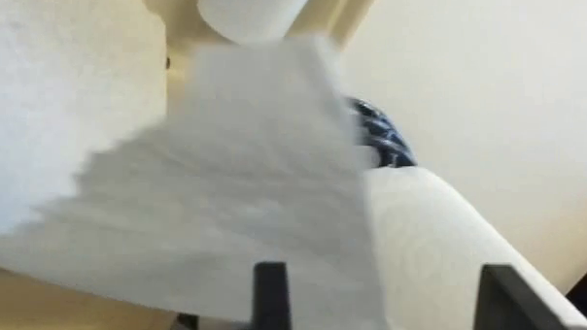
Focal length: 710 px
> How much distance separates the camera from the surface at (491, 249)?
about 13 inches
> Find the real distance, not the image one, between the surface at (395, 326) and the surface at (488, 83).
about 8 inches
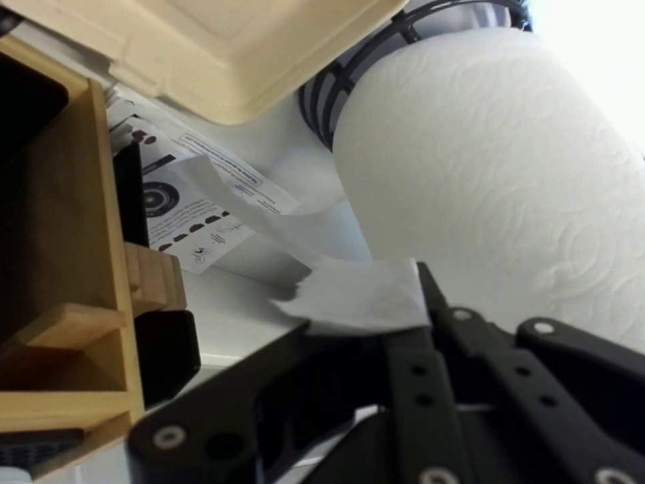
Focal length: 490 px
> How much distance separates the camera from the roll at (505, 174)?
about 9 inches
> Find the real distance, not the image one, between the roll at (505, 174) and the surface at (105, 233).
about 7 inches
